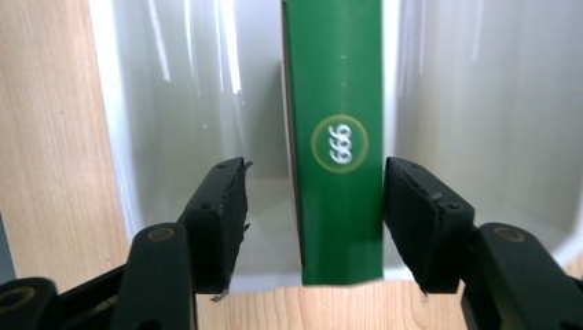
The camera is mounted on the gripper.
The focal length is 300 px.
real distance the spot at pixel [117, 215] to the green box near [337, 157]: 21.7 cm
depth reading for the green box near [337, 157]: 9.5 cm
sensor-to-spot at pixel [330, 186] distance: 9.7 cm
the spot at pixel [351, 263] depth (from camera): 10.2 cm
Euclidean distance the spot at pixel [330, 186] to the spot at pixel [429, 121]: 16.5 cm
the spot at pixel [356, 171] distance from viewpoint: 9.6 cm
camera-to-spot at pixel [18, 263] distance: 24.6 cm
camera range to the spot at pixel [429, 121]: 22.8 cm
